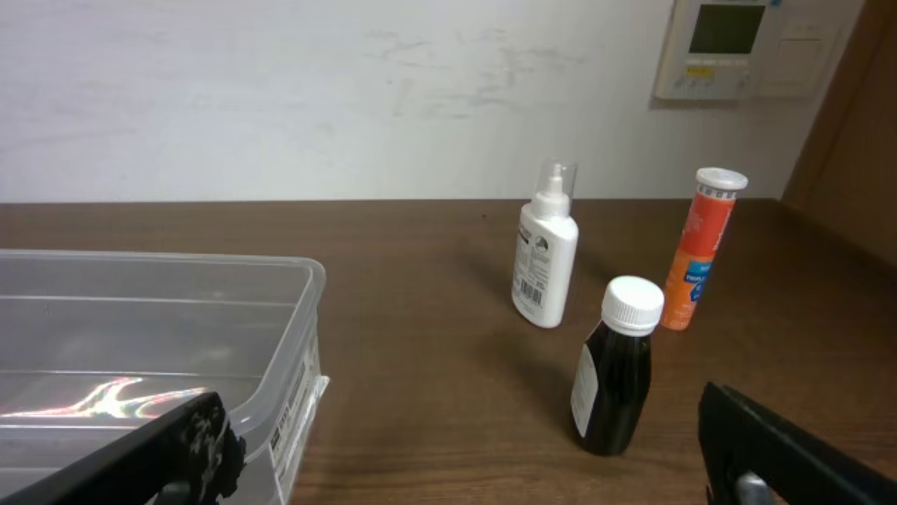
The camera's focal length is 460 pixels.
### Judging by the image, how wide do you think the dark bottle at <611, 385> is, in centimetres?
About 3.9 cm, judging by the image.

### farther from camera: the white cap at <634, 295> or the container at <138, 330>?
The container, by depth.

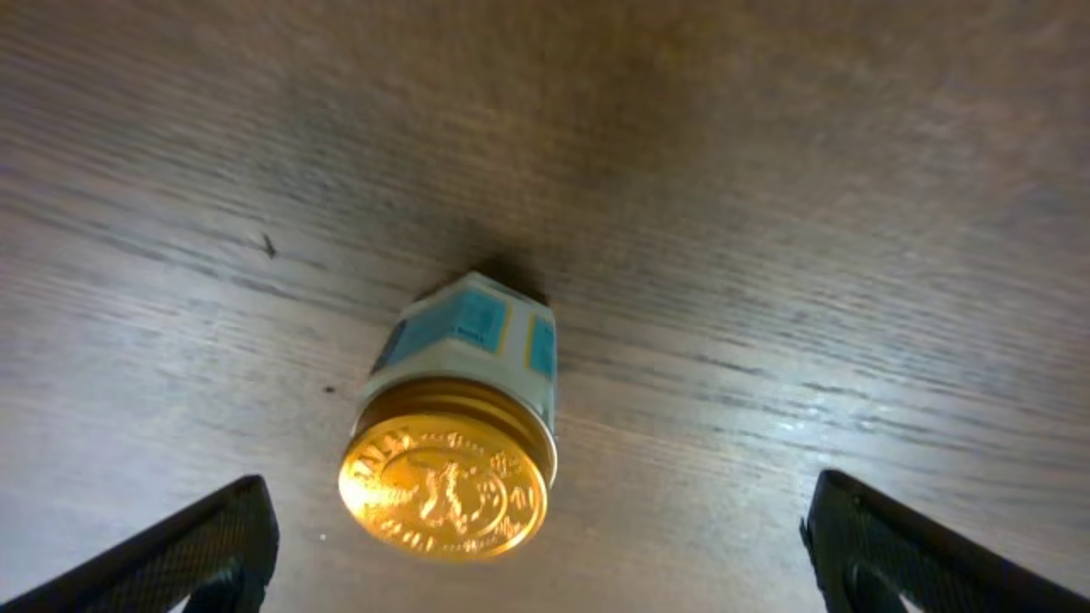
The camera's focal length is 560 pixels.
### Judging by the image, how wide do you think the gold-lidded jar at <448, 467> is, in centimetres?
About 3.8 cm, judging by the image.

